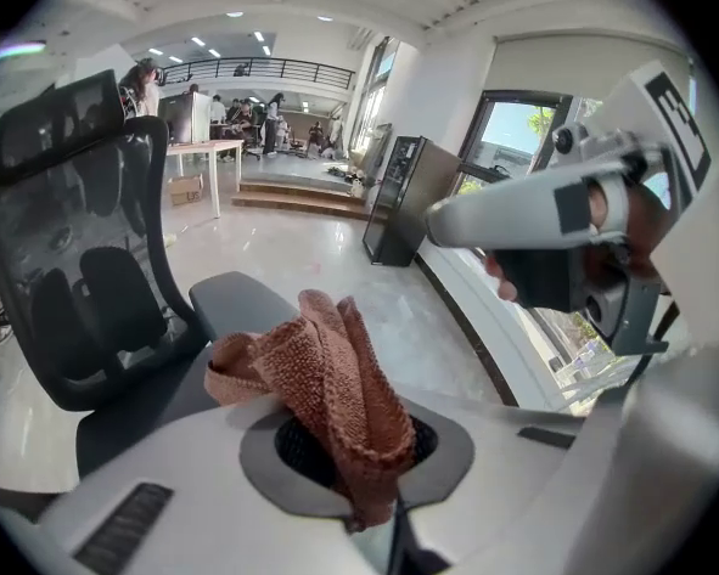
depth of point (464, 259)
Give it in metres. No need to be exact. Leave out the unit. 1.4
Point (274, 257) — depth (metres)? No need to be exact. Leave out the unit. 1.4
Would you say point (336, 277) lies more than 3m from where the camera is? (Y/N) N
What's the depth of point (419, 314) in this frame (metres)? No need to be exact. Leave out the unit. 1.4
Which one is less deep in the scene, point (279, 201) or point (360, 219)? point (279, 201)
What's the camera's distance to point (426, 300) (metres)? No need to be exact. Leave out the unit. 1.5
Please estimate how far point (274, 257) lies from point (426, 300). Give it in metres. No need to be exact. Leave out the unit. 1.3
